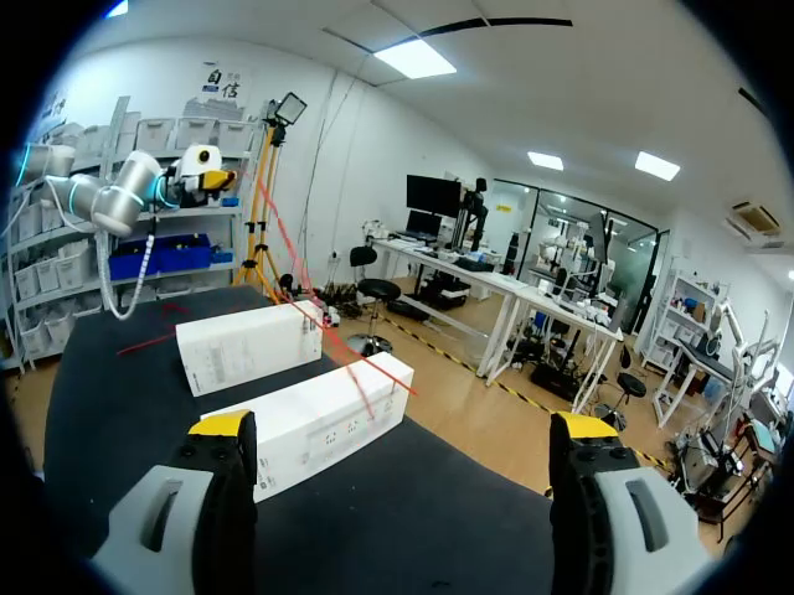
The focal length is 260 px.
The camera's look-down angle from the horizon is 20 deg.
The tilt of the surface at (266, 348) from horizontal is 90 deg.
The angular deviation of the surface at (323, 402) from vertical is 89 deg.
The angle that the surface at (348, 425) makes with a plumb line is 2 deg.
